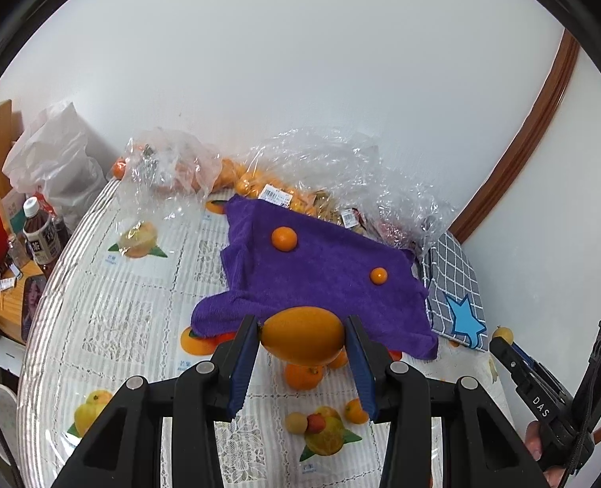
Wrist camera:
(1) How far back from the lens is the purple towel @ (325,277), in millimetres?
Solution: ~389 mm
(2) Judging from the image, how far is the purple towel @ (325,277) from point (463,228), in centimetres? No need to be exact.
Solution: ~62 cm
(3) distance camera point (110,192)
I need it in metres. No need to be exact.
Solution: ~0.32 m
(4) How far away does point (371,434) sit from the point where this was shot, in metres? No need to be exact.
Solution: ~0.23 m
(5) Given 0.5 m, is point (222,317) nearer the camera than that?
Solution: yep
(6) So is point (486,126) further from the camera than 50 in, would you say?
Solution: nope
